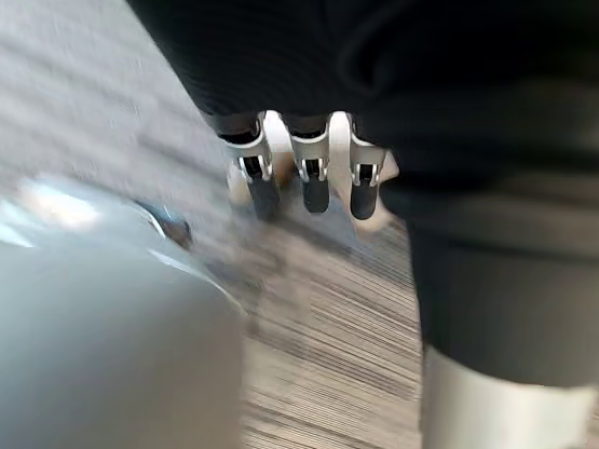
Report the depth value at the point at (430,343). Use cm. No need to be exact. In this image, the depth of the point at (430,343) is roughly 8 cm.
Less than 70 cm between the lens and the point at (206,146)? Yes
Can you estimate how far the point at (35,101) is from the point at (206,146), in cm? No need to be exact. Measured point to point, the point at (206,146) and the point at (35,101) are 23 cm apart.
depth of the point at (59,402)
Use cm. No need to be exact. The point at (59,402) lies at roughly 13 cm from the camera.
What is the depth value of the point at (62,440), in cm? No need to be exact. The range from the camera to the point at (62,440) is 12 cm.
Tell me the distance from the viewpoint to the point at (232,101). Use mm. The point at (232,101) has a depth from the camera of 90 mm.
